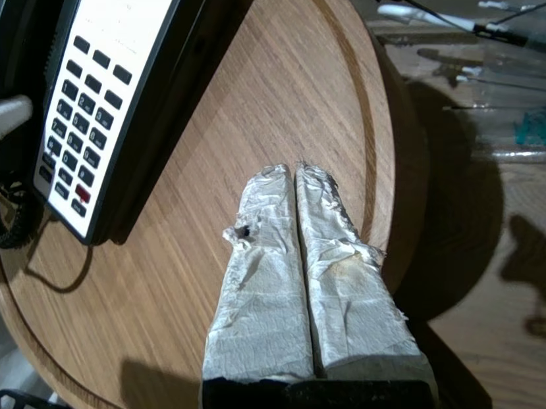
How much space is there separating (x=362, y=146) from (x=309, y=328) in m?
0.187

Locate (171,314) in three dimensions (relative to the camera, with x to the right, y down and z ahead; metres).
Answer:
(-0.076, 0.082, 0.312)

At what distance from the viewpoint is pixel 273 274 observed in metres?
0.085

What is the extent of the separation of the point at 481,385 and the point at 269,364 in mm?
888

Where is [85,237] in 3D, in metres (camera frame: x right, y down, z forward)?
(-0.138, 0.024, 0.304)

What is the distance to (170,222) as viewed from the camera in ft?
1.021

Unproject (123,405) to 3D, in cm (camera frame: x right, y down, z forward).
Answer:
(-12.1, 16.2, 33.5)

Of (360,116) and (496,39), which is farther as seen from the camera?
(496,39)

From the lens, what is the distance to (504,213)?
2.387ft

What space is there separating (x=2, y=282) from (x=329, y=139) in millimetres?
347

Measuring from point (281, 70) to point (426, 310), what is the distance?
0.682m

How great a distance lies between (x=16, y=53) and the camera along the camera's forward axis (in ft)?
0.905

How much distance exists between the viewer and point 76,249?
0.354 metres

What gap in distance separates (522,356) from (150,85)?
0.797m

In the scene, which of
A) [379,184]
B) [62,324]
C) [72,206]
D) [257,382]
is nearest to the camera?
[257,382]

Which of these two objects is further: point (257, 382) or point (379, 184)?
point (379, 184)

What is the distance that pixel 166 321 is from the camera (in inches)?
12.35

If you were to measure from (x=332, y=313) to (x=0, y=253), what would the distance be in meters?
0.426

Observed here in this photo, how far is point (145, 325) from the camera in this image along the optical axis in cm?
32.3

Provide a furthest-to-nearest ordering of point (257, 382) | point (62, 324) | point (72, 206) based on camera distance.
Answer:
point (62, 324) → point (72, 206) → point (257, 382)

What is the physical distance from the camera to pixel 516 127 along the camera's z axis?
67.5 cm

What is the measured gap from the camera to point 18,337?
0.382 meters

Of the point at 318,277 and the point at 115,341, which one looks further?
the point at 115,341
